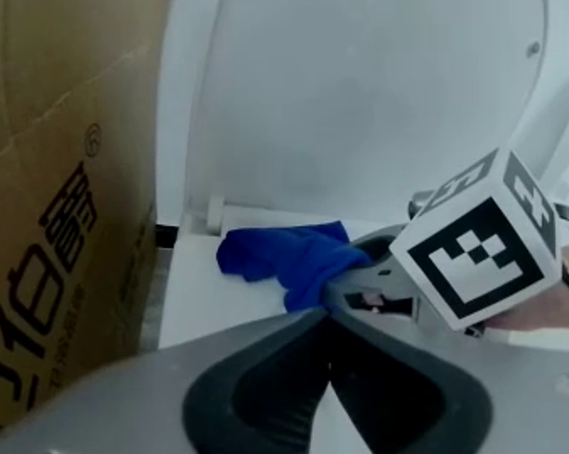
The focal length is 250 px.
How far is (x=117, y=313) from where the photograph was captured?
0.37 meters

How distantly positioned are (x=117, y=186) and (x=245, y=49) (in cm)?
25.7

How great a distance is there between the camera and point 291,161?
24.7 cm

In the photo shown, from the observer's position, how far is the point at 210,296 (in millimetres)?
222

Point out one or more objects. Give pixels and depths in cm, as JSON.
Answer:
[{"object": "raised lid", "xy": [367, 39], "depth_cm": 16.8}]

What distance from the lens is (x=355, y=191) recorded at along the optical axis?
0.943 feet

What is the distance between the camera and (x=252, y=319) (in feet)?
0.73

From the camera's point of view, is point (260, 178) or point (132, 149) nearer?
point (260, 178)

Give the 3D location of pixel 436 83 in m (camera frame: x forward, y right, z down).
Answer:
(0.199, 0.150, -0.140)

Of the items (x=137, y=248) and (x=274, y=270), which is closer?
(x=274, y=270)

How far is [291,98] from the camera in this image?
0.20m

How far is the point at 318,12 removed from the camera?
15.1 centimetres

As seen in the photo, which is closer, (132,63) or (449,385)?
(449,385)

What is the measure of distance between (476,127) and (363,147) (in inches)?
5.95

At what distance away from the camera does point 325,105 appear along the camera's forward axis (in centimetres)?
20.8

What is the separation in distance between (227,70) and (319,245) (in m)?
0.17

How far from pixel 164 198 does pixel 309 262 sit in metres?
0.47

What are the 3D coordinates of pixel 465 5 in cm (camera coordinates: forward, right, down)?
(14.4, 16.3, -20.0)
